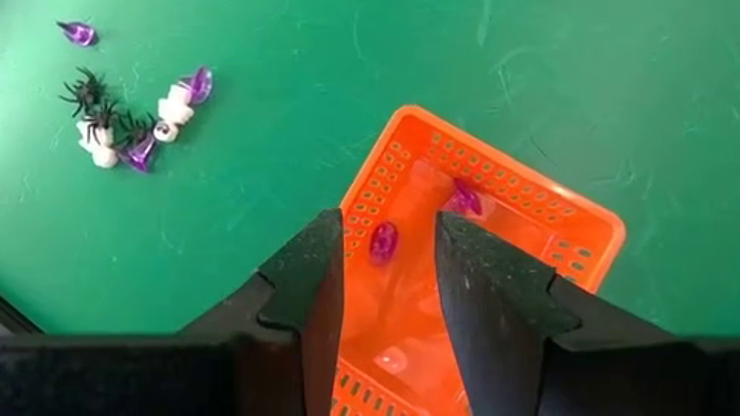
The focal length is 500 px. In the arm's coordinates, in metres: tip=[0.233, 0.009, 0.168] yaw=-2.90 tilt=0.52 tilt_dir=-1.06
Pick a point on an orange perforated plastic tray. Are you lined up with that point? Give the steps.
Orange perforated plastic tray: pixel (396, 380)
Spot straight below the gripper: (412, 225)
Gap right in the image ≈ -0.011 m
Gap up in the image ≈ -0.084 m
Image right, in the arm's axes = (cos(yaw), sin(yaw)) = (cos(-2.90), sin(-2.90)) = (-0.971, -0.239)
Image up, in the arm's axes = (-sin(yaw), cos(yaw)) = (0.239, -0.971)
Move = gap right × image right + gap up × image up = -0.011 × (-0.971, -0.239) + (-0.084) × (0.239, -0.971) = (-0.009, 0.084) m
Goal = tip + move = (0.233, 0.009) + (-0.009, 0.084) = (0.224, 0.093) m
Length of the move = √((-0.009)² + 0.084²) = 0.084 m
Lined up (within 0.02 m)? 0.084 ≥ 0.02, so no
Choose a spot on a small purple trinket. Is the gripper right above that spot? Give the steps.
Small purple trinket: pixel (382, 242)
Spot straight below the gripper: (412, 225)
Gap right in the image ≈ -0.017 m
Gap up in the image ≈ -0.009 m
Image right, in the arm's axes = (cos(yaw), sin(yaw)) = (cos(-2.90), sin(-2.90)) = (-0.971, -0.239)
Image up, in the arm's axes = (-sin(yaw), cos(yaw)) = (0.239, -0.971)
Move = gap right × image right + gap up × image up = -0.017 × (-0.971, -0.239) + (-0.009) × (0.239, -0.971) = (0.014, 0.013) m
Goal = tip + move = (0.233, 0.009) + (0.014, 0.013) = (0.247, 0.022) m
Length of the move = √(0.014² + 0.013²) = 0.019 m
Lined up (within 0.02 m)? 0.019 < 0.02, so yes
